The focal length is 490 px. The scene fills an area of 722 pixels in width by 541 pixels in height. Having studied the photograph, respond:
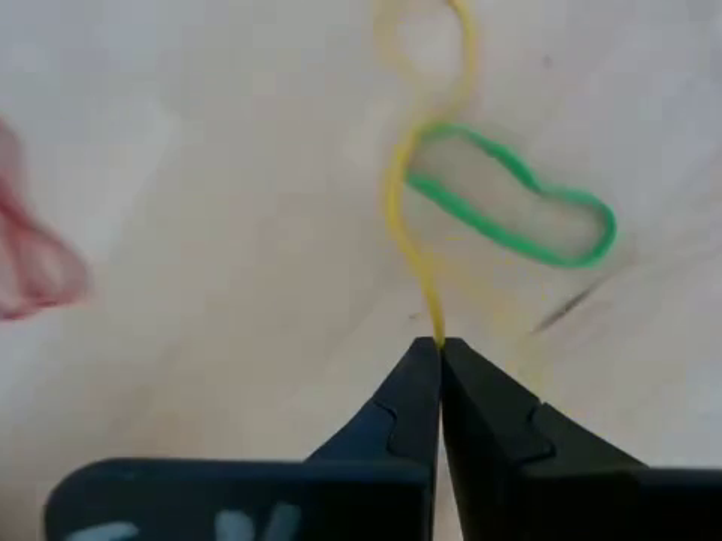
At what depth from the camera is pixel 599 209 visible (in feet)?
0.508

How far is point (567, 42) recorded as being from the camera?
14.8 cm

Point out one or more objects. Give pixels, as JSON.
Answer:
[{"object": "bright green rubber band", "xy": [516, 202]}, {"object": "thin yellow rubber band", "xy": [394, 200]}]

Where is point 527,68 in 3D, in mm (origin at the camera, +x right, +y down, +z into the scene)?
(52, -63, 151)

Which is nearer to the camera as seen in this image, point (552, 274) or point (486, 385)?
point (486, 385)

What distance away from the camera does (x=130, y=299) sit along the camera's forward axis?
7.45 inches

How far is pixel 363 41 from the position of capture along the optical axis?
0.517 feet

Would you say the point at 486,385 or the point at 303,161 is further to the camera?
the point at 303,161

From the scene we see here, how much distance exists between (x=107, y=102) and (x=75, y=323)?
8.6 cm

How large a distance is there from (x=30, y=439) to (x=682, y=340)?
0.848 feet

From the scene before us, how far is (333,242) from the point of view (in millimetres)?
172

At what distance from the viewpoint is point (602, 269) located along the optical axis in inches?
6.23

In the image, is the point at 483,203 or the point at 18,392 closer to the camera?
the point at 483,203

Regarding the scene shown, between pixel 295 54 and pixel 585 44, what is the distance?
3.62 inches

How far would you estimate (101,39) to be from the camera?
6.78 inches

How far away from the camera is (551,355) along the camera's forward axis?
0.546ft

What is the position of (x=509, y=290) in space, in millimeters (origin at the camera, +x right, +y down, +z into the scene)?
(51, 7, 165)
